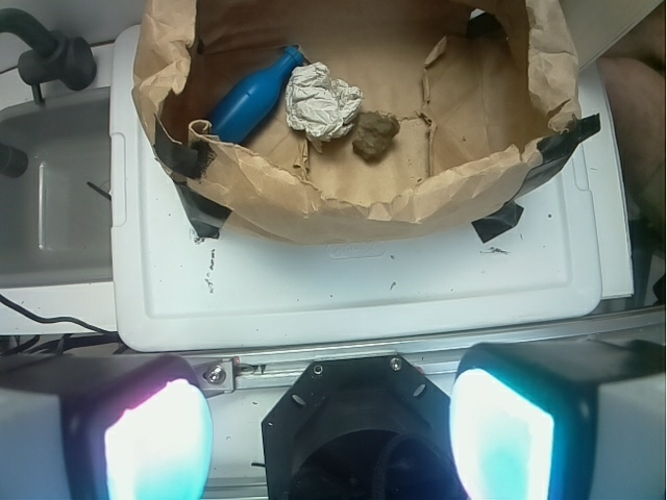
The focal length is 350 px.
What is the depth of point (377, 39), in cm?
29.6
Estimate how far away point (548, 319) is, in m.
0.28
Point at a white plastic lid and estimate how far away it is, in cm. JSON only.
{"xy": [344, 293], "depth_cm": 28.3}
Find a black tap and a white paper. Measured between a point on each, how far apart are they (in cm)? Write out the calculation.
Black tap: pixel (48, 52), depth ~ 27.4 cm
White paper: pixel (322, 99), depth ~ 25.5 cm
Offset across the image ~ 24.9 cm
Depth offset = 27.4 - 25.5 = 1.9 cm
Total distance = sqrt(offset across the image**2 + depth offset**2) = sqrt(24.9**2 + 1.9**2) = 25.0 cm
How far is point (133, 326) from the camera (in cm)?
29.0
